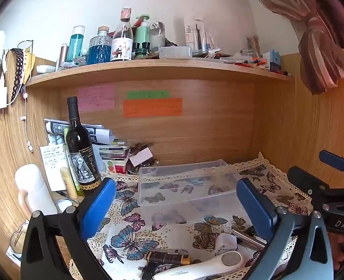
need distance the butterfly cloth seen at 129,221 to the white charger cube seen at 226,244

roughly 21.5 cm

Hey, which is nearer the camera, the metal tube seen at 248,239 or the dark wine bottle seen at 81,150?

the metal tube

For the log: distance between the dark wine bottle seen at 81,150 and the metal tube seen at 248,239?

roughly 41.0 cm

The butterfly cloth seen at 129,221 is how far from the camera?

roughly 28.7 cm

The spot at 112,250 closer than 10 cm to the lens?

nope

distance from camera to the spot at 177,234?

roughly 25.7 cm

